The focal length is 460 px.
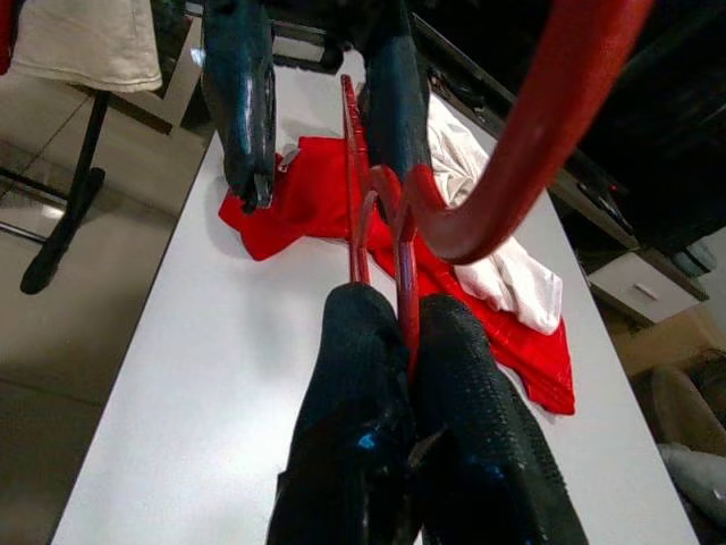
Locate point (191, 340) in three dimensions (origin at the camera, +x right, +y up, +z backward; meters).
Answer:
(-0.114, -0.050, -0.300)

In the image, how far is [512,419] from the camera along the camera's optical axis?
0.06 m

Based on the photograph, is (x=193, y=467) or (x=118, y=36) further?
(x=118, y=36)

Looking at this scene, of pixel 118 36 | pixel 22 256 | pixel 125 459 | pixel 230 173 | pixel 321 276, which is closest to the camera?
pixel 230 173

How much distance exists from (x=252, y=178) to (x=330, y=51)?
0.263 feet

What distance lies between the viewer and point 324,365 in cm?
7.0

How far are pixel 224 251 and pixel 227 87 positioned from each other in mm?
266

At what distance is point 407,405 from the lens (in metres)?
0.07

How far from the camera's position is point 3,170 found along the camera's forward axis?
917 mm

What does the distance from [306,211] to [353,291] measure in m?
0.30

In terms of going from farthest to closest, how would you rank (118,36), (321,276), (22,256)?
(22,256) → (118,36) → (321,276)

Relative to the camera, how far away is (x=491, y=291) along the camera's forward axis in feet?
1.67

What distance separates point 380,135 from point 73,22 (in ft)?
2.11

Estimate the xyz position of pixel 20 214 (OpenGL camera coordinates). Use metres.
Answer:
(-0.700, 0.101, -0.928)

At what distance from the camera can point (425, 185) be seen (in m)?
0.07

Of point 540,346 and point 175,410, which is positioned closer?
point 175,410

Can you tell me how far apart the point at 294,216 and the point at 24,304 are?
753mm

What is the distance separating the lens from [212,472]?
260 mm

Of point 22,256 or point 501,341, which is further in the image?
point 22,256

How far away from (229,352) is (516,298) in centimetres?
34.0

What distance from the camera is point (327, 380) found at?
67 mm

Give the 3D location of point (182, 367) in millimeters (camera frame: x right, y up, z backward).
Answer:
(-114, -65, -285)

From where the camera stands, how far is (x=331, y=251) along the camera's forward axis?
0.43 m
